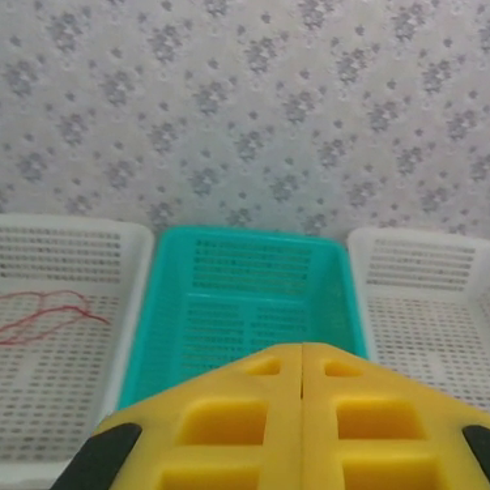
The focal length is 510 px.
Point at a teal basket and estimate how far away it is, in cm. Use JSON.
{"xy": [233, 292], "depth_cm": 76.7}
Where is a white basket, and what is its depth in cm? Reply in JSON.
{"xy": [457, 320], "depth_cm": 79.7}
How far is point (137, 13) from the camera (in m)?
0.60
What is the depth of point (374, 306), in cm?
79.6
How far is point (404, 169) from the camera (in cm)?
75.0
